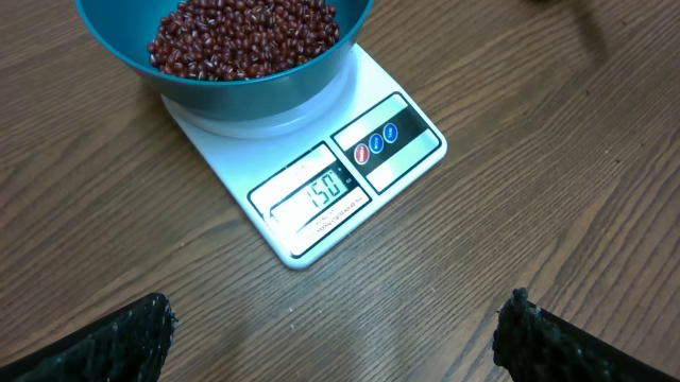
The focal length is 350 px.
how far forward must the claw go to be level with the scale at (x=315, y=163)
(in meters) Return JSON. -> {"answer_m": 0.156}
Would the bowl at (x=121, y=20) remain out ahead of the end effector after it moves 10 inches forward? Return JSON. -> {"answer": false}
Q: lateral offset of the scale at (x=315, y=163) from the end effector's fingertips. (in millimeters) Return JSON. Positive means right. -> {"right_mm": -18}
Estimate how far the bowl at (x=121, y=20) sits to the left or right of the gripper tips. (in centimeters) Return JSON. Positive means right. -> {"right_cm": -13.4}
